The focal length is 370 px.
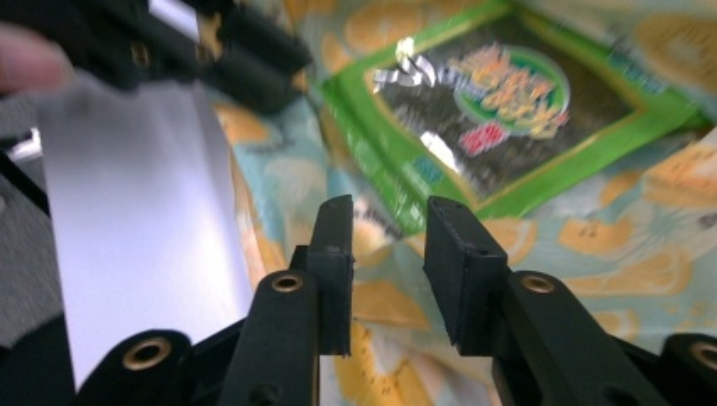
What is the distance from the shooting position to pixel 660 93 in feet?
0.52

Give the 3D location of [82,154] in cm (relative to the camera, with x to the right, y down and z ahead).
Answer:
(-14.3, -2.5, 18.9)

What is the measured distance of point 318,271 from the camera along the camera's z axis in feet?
0.23

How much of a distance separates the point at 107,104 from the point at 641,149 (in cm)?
26.6

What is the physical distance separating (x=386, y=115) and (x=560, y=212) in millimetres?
84

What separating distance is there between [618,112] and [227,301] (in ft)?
0.61

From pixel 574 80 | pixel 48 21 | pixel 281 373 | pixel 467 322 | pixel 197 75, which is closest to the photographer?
pixel 281 373

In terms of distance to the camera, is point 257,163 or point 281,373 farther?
point 257,163

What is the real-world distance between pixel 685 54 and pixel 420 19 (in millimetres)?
127

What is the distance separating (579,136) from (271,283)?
0.15 meters

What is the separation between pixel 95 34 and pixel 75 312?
11.0 cm

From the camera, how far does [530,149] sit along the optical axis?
0.504 ft

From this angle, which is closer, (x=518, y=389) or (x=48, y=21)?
(x=518, y=389)

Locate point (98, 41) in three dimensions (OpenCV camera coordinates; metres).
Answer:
(-0.084, -0.052, 0.119)

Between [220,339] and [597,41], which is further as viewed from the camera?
[597,41]

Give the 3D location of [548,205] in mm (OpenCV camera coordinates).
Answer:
(78, 1, 151)

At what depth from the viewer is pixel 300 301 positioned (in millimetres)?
63

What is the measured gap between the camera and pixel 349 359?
0.13 m

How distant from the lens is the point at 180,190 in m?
0.18

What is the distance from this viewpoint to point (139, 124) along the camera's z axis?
19.6cm

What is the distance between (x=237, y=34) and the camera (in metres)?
0.16

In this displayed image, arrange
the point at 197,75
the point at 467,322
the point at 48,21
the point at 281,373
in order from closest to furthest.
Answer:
the point at 281,373
the point at 467,322
the point at 48,21
the point at 197,75

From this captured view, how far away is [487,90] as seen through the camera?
17.0 centimetres
